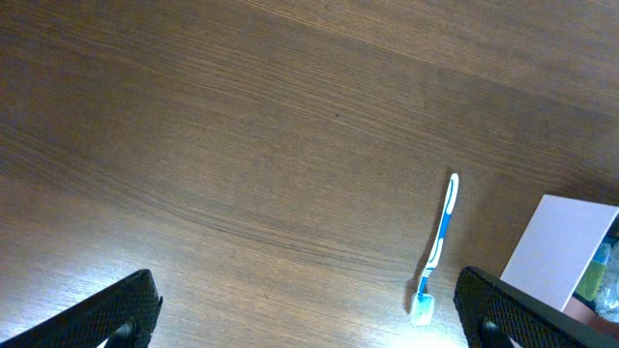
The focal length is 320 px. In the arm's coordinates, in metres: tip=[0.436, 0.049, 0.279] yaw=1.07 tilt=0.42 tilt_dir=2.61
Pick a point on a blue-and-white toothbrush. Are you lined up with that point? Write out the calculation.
Blue-and-white toothbrush: pixel (422, 307)
Where the gripper would land: (306, 193)
Gap right in the picture ≈ 0.146 m
Gap up in the picture ≈ -0.141 m
Picture right, in the arm's axes = (cos(yaw), sin(yaw)) = (cos(1.07), sin(1.07)) = (0.480, 0.877)
Picture up, in the arm's axes = (-sin(yaw), cos(yaw)) = (-0.877, 0.480)
Move = gap right × picture right + gap up × picture up = 0.146 × (0.480, 0.877) + (-0.141) × (-0.877, 0.480) = (0.194, 0.060) m
Target = tip + move = (0.436, 0.049) + (0.194, 0.060) = (0.630, 0.109) m
Length of the move = √(0.194² + 0.060²) = 0.203 m
Lined up (within 0.02 m)? 0.203 ≥ 0.02, so no
